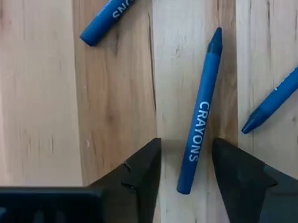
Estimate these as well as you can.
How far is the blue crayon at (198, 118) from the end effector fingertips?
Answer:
0.020 m
